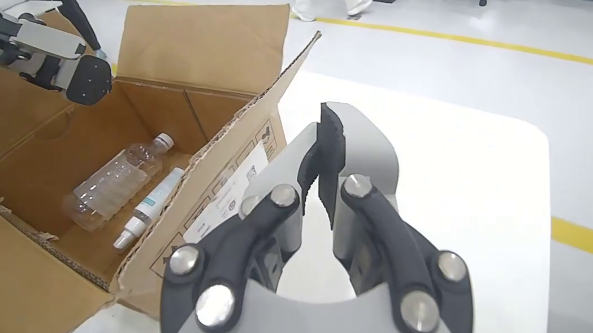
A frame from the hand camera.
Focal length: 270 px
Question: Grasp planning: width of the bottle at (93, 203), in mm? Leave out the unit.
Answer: 61

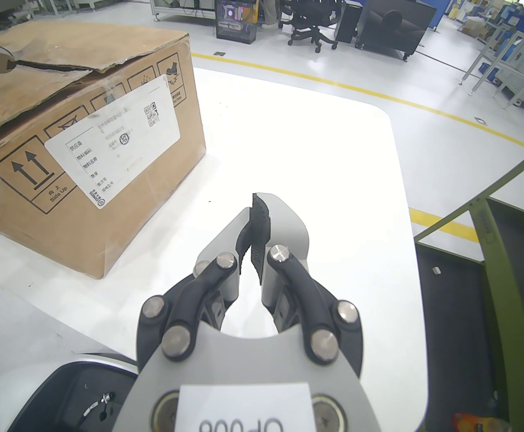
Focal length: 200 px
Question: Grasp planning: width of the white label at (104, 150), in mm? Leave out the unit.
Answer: 72

